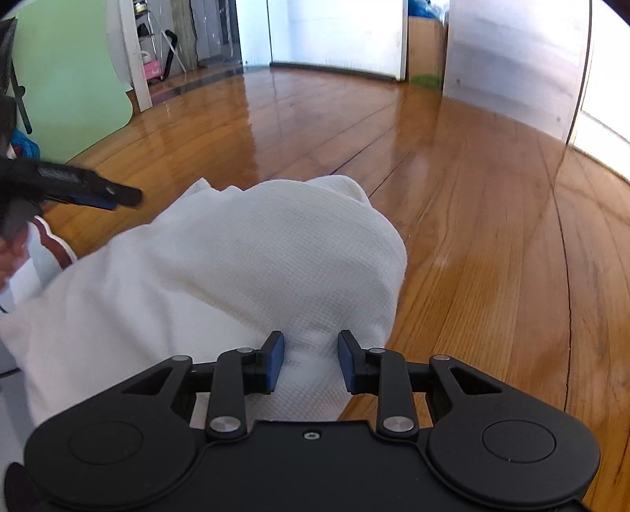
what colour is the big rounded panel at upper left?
It's light green.
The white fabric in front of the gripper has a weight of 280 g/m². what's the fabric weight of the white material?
280 g/m²
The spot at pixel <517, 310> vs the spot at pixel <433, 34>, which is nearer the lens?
the spot at pixel <517, 310>
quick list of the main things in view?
gripper jaws, cloth, wooden floor, rounded panel, cardboard box
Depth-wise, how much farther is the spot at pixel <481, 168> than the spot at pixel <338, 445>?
40.3 centimeters
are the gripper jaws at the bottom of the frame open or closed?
The jaws are open.
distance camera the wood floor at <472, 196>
39.4 centimeters
